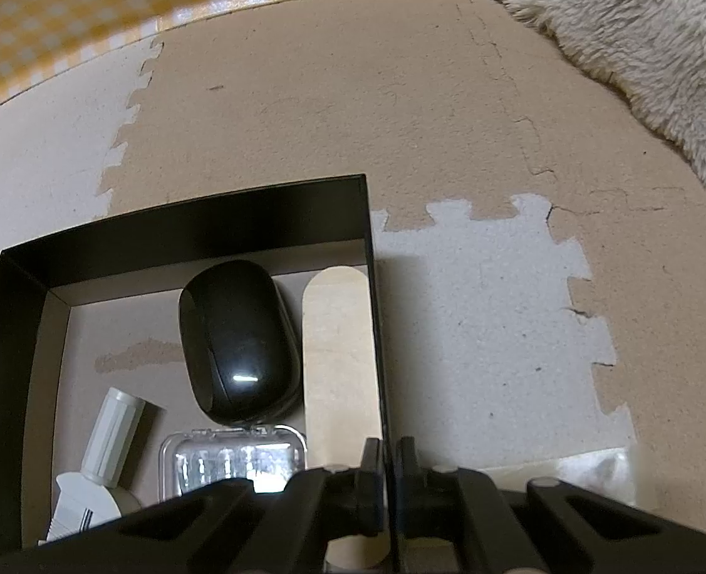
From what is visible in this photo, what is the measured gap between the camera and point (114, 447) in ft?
0.615

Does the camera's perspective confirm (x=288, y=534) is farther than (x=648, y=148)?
No

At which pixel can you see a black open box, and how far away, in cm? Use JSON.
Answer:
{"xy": [182, 223], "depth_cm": 20.1}

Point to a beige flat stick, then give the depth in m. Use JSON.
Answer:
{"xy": [336, 349], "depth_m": 0.204}

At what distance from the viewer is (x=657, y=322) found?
0.677 ft

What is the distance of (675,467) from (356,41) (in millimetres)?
363

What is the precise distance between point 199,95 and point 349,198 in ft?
0.715

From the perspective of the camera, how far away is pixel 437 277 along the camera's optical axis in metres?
0.233

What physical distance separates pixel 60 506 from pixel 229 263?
0.153 meters

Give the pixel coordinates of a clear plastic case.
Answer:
[232, 455]

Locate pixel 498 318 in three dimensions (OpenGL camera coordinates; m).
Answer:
(0.071, -0.015, -0.219)

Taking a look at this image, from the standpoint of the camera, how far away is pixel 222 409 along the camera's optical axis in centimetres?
18.9

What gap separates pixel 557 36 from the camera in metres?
0.320

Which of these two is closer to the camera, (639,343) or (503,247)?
(639,343)

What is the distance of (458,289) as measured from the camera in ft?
0.751

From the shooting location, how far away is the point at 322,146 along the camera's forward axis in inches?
11.26

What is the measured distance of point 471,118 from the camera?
0.284 metres

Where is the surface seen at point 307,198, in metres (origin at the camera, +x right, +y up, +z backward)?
(-0.019, 0.037, -0.193)

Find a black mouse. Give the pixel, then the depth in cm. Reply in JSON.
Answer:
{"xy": [236, 336], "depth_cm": 19.7}

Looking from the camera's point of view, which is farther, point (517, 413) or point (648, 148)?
point (648, 148)

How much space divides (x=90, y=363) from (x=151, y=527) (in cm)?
20.8
